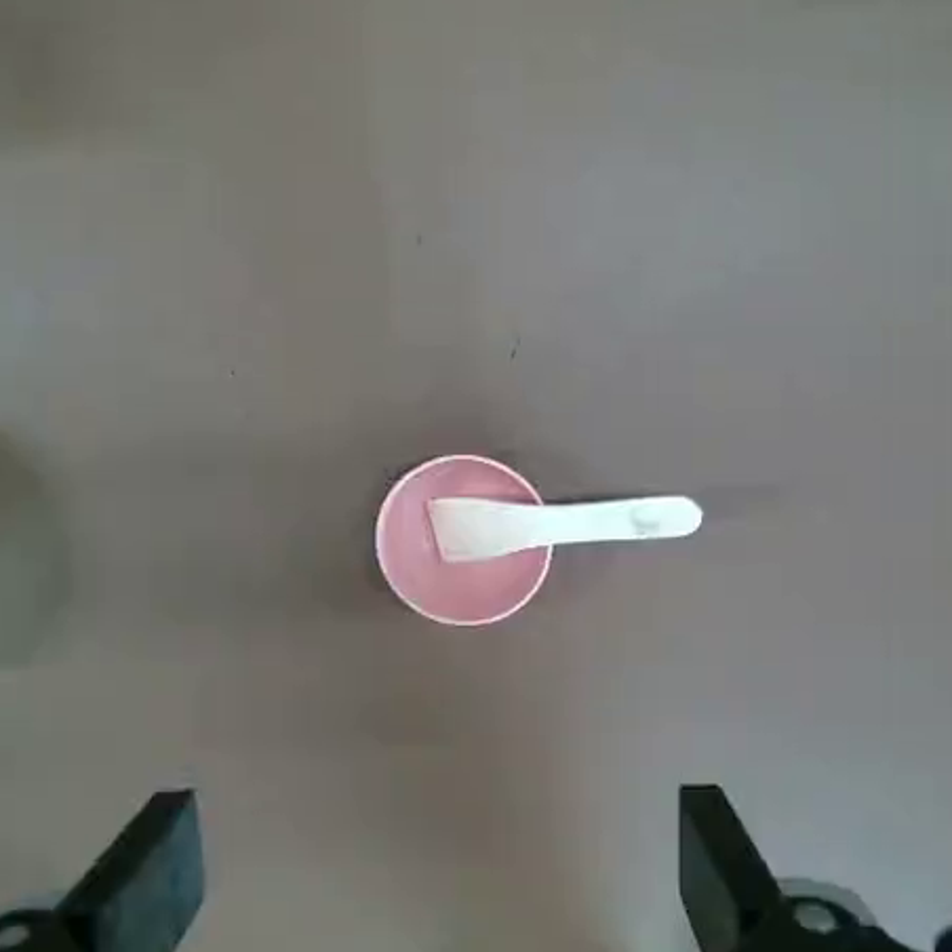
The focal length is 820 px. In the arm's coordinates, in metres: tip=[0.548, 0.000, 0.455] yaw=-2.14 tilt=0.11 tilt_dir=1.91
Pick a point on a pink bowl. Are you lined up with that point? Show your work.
Pink bowl: at (464, 588)
Where the gripper would land: (523, 459)
Gap right in the image ≈ -0.042 m
Gap up in the image ≈ -0.090 m
Image right, in the arm's axes = (cos(yaw), sin(yaw)) = (cos(-2.14), sin(-2.14)) = (-0.539, -0.842)
Image up, in the arm's axes = (-sin(yaw), cos(yaw)) = (0.842, -0.539)
Move = gap right × image right + gap up × image up = -0.042 × (-0.539, -0.842) + (-0.090) × (0.842, -0.539) = (-0.053, 0.084) m
New position = tip + move = (0.548, 0.000) + (-0.053, 0.084) = (0.495, 0.084) m
Length of the move = √((-0.053)² + 0.084²) = 0.099 m
Lined up (within 0.02 m)? 0.099 ≥ 0.02, so no
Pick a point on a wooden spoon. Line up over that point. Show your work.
Wooden spoon: at (569, 523)
Where the gripper would land: (523, 459)
Gap right in the image ≈ 0.033 m
Gap up in the image ≈ -0.033 m
Image right, in the arm's axes = (cos(yaw), sin(yaw)) = (cos(-2.14), sin(-2.14)) = (-0.539, -0.842)
Image up, in the arm's axes = (-sin(yaw), cos(yaw)) = (0.842, -0.539)
Move = gap right × image right + gap up × image up = 0.033 × (-0.539, -0.842) + (-0.033) × (0.842, -0.539) = (-0.046, -0.010) m
New position = tip + move = (0.548, 0.000) + (-0.046, -0.010) = (0.502, -0.010) m
Length of the move = √((-0.046)² + (-0.010)²) = 0.047 m
Lined up already (within 0.02 m)? 0.047 ≥ 0.02, so no
